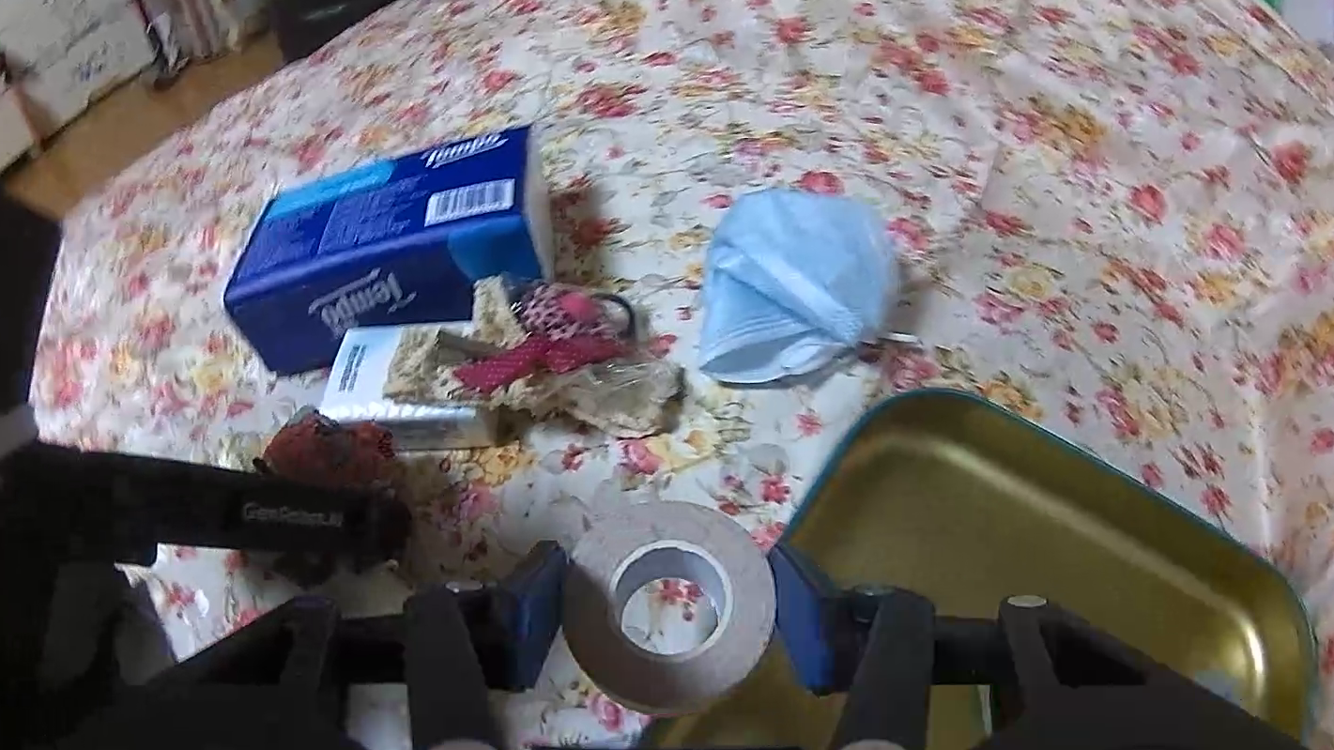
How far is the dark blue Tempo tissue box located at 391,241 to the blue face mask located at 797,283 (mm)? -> Around 172mm
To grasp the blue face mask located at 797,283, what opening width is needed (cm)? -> Around 7.7cm
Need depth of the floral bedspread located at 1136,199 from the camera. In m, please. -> Around 0.354m
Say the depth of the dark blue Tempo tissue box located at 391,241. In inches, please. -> Around 11.0in
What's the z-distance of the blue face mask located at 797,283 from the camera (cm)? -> Around 26.2cm
